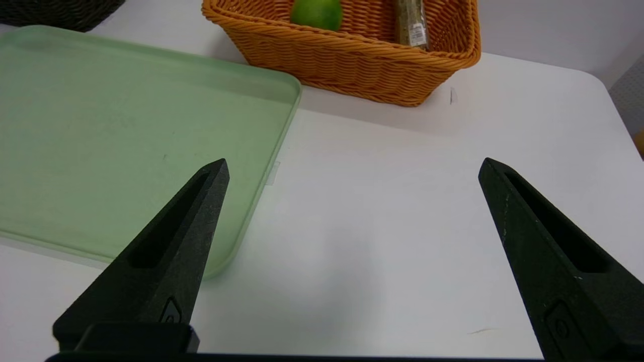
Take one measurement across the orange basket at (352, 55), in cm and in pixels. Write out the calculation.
Real span ≈ 26.1 cm
Edge pixels: (242, 53), (480, 53)
Span in the image = 480 - 242 = 238 px
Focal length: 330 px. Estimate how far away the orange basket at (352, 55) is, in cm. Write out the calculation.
Depth = focal length × real span / span in the image = 330 × 26.1 / 238 = 36.2 cm
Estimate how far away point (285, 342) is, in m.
0.228
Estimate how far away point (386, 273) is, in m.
0.267
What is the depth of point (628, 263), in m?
0.293
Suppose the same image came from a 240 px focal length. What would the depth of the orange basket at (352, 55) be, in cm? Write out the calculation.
Depth = focal length × real span / span in the image = 240 × 26.1 / 238 = 26.3 cm
